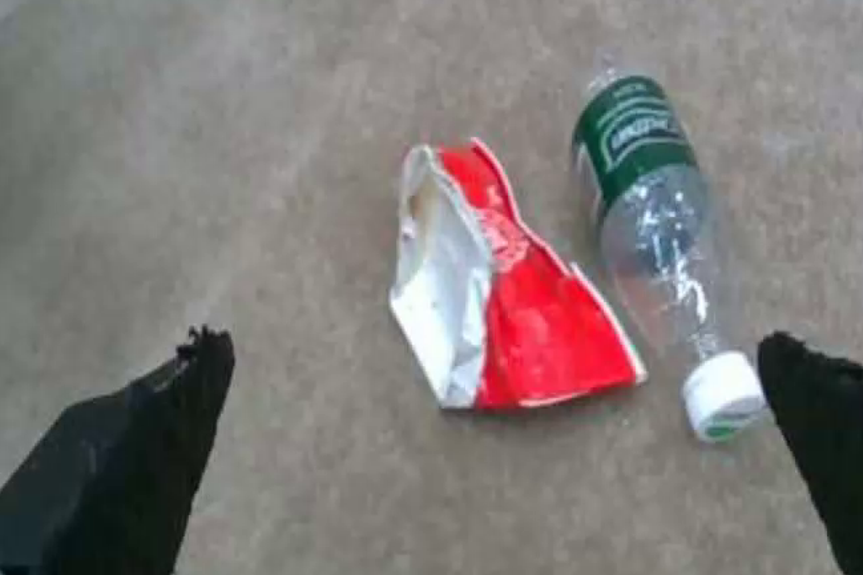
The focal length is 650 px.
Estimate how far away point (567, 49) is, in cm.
46.6
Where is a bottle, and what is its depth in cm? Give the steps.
Location: (632, 153)
Opposite edges: (607, 270), (712, 239)
Span in the image = sqrt((712 - 607)^2 + (270 - 239)^2) = 109 px
Actual span ≈ 4.9 cm
Depth = focal length * actual span / span in the image = 650 * 4.9 / 109 = 29.2 cm
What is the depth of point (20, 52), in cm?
54.0
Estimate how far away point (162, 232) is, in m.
0.416
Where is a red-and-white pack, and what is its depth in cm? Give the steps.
Location: (508, 326)
Opposite edges: (406, 336), (551, 250)
Span in the image = sqrt((551 - 406)^2 + (336 - 250)^2) = 169 px
Actual span ≈ 8.5 cm
Depth = focal length * actual span / span in the image = 650 * 8.5 / 169 = 32.7 cm
